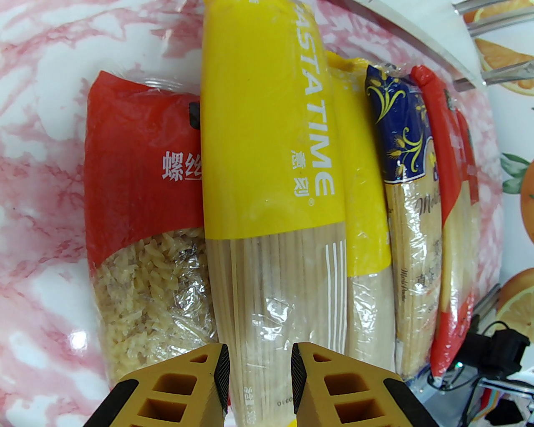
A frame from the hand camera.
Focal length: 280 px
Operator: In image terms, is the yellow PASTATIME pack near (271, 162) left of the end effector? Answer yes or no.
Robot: No.
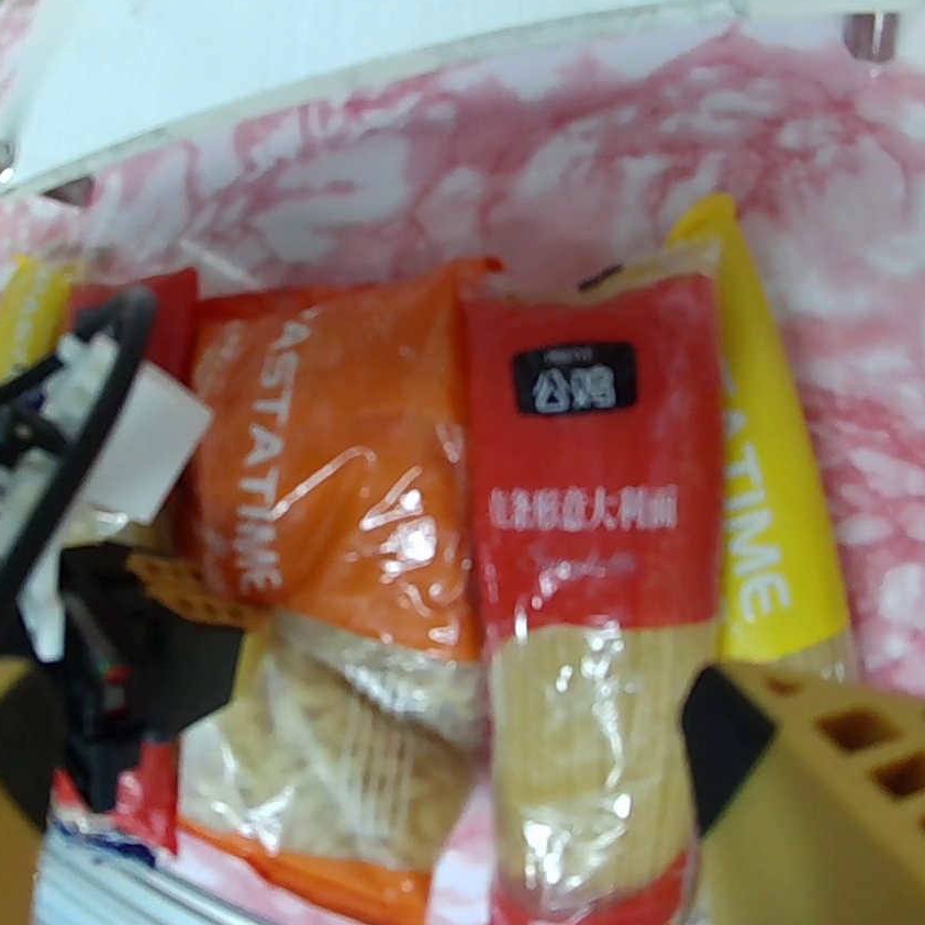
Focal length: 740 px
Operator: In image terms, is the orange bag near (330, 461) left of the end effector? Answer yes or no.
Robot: Yes.
